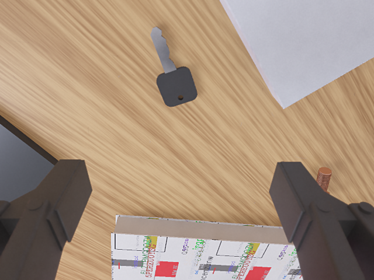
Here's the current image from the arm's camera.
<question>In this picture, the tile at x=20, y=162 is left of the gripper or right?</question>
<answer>Left.</answer>
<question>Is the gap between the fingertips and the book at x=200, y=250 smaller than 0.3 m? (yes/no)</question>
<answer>Yes.</answer>
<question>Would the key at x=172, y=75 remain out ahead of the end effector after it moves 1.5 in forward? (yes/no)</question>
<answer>Yes.</answer>
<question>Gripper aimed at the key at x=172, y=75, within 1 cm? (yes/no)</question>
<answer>No.</answer>
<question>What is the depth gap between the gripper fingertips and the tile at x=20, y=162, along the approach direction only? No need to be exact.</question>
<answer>7 cm.</answer>
